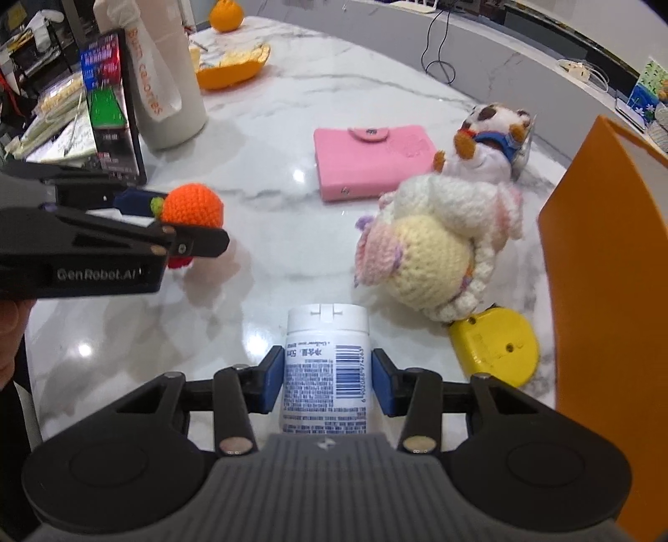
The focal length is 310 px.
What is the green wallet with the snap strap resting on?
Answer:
The wallet is pink, and it's on the marble-patterned table.
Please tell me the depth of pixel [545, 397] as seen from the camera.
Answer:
16.0 cm
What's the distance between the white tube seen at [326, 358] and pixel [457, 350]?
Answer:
9.4 cm
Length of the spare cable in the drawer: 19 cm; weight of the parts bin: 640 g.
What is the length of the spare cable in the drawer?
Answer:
The spare cable in the drawer is 19 cm long.
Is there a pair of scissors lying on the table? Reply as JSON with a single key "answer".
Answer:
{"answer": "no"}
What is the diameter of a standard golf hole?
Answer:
A standard golf hole is 4.25 inches across, or about 108 mm.
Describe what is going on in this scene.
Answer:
A black gripper with blue fingertips holds a white container with a printed label above a marble-patterned table. Around it are soft toys, a pink wallet-like case and a round yellow object, with a large orange box-like object on the right. On the left, another black gripper holds a small orange crocheted item.
